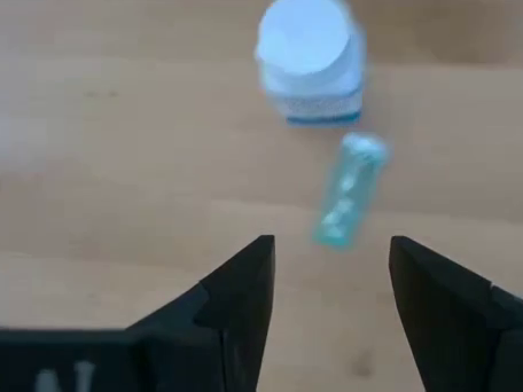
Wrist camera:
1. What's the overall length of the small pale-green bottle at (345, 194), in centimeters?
My estimate is 6.9cm.
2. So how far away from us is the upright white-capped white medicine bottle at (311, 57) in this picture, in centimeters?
Maybe 14.5cm.
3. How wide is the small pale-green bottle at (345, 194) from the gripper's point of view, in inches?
My estimate is 1.0in.
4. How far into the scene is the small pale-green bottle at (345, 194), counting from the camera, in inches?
The camera is 8.7in from the small pale-green bottle at (345, 194).
